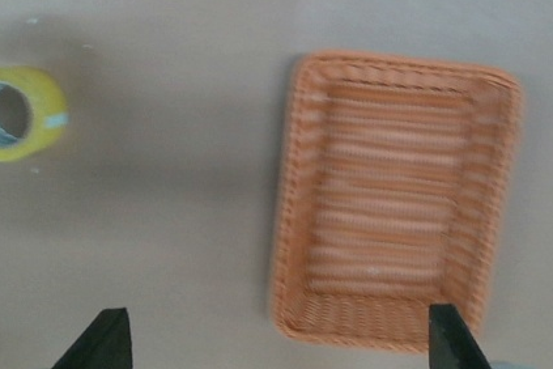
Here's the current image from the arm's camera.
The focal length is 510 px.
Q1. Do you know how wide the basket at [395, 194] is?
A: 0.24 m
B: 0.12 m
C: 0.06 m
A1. A

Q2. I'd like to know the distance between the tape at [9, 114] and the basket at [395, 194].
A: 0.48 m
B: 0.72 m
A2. A

